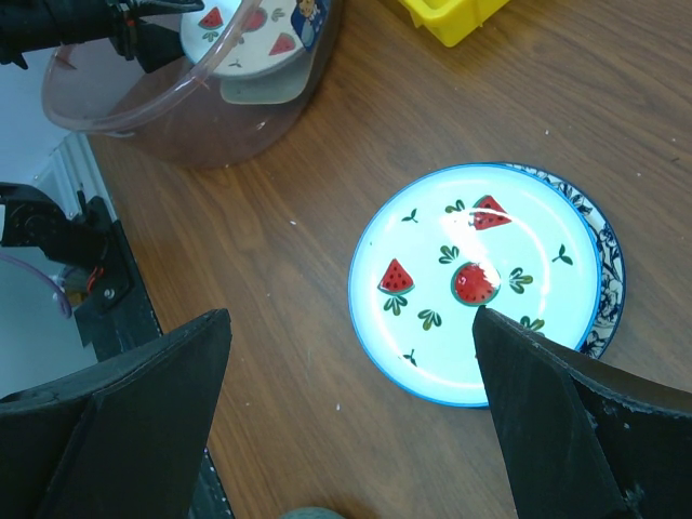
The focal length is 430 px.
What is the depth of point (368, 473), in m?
0.39
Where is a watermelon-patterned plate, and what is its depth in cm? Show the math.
Position in the image: (477, 235)
Edges: (364, 345), (582, 213)
Size in the image = sqrt((582 - 364)**2 + (345 - 213)**2) = 255 px
Actual size ~ 20.5 cm
Distance = focal length * actual size / size in the image = 430 * 20.5 / 255 = 34.6 cm
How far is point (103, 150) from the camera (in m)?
0.72
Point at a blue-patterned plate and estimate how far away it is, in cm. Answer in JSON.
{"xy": [611, 305], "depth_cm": 31.9}
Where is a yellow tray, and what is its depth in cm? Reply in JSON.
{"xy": [450, 21], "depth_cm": 41.9}
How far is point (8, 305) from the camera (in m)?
0.71
